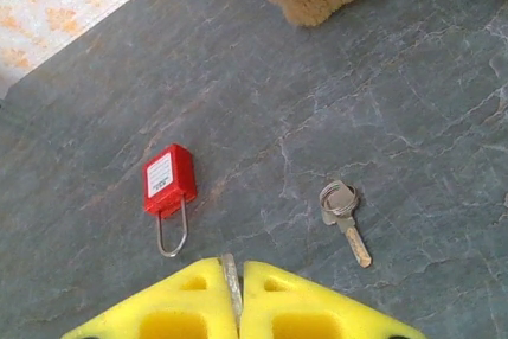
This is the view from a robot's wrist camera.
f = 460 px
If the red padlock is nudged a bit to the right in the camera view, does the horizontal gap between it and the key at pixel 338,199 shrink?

yes

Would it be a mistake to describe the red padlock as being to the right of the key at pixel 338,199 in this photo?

yes

